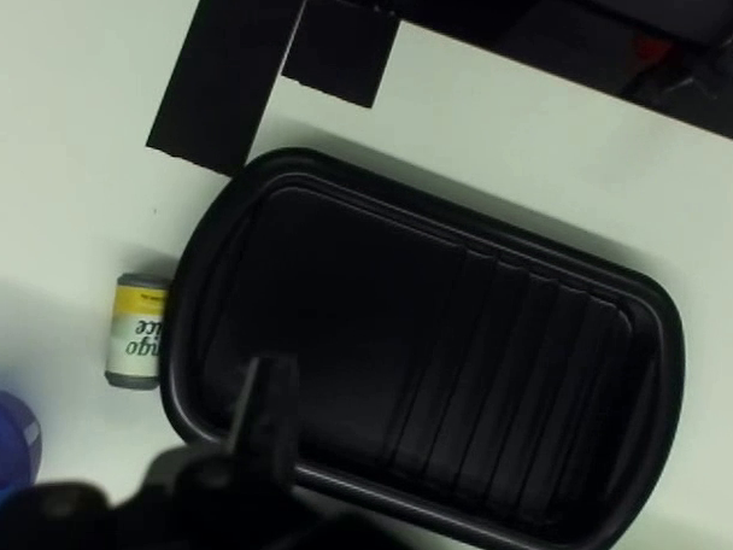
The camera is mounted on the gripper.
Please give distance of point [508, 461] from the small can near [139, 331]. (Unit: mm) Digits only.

201

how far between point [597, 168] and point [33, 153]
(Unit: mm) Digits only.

294

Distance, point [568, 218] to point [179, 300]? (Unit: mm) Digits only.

208

